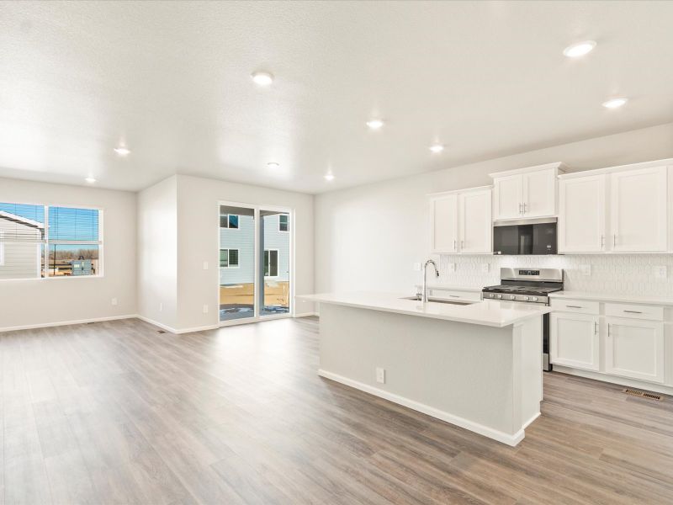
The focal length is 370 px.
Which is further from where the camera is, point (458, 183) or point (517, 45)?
point (458, 183)

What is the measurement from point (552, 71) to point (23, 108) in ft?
14.5

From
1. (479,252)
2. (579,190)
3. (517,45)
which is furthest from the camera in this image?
(479,252)

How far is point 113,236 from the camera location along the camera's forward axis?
7.39 meters

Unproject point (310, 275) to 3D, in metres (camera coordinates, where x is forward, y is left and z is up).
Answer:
(8.05, 0.56, -0.51)

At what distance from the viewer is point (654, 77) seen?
2.79 meters

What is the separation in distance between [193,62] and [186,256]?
4.17 meters

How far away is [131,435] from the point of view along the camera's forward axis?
8.87 feet

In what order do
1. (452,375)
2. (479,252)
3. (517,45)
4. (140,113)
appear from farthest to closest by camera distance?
(479,252) > (140,113) > (452,375) > (517,45)

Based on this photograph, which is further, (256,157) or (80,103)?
(256,157)

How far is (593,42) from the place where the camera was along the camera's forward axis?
2.32 meters

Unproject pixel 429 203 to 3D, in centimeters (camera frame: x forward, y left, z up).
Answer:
(566, -143, 76)

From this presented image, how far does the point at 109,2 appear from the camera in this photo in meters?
1.93

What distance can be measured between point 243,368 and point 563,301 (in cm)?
368

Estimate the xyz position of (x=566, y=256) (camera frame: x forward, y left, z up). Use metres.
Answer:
(4.48, -2.80, -0.05)

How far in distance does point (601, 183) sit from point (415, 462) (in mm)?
3495

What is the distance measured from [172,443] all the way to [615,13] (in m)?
3.85

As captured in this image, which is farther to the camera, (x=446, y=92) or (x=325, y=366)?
(x=325, y=366)

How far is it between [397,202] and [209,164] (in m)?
3.11

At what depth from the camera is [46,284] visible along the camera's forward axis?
22.0 ft

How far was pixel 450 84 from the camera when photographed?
2.89 m

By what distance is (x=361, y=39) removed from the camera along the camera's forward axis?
7.50 feet

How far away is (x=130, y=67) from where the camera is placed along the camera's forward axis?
103 inches
